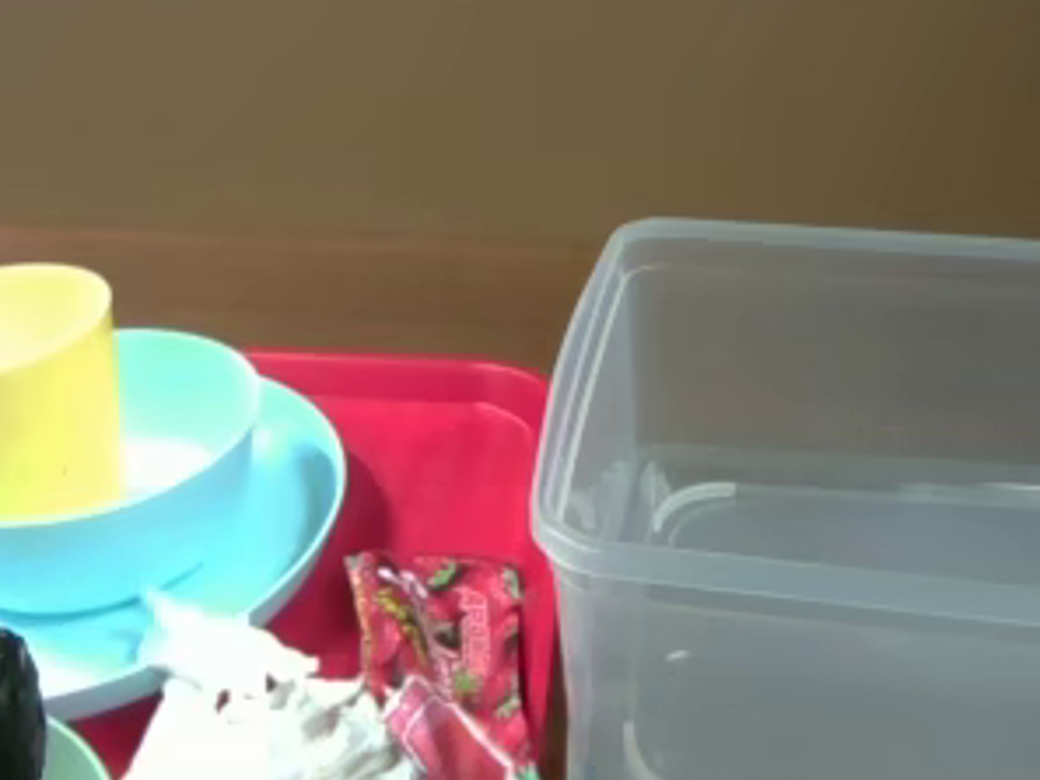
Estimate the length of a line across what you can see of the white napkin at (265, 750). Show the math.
Physical size: about 6.4 cm
Edge pixels: (138, 750), (397, 750)
Apparent size = 397 - 138 = 259 px
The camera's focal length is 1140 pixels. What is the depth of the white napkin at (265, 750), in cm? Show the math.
Distance = focal length * physical size / apparent size = 1140 * 6.4 / 259 = 28.2 cm
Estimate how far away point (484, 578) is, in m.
0.36
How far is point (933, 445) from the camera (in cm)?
39.6
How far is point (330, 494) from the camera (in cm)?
38.1
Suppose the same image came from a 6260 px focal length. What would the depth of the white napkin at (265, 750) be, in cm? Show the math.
Distance = focal length * physical size / apparent size = 6260 * 6.4 / 259 = 154.7 cm
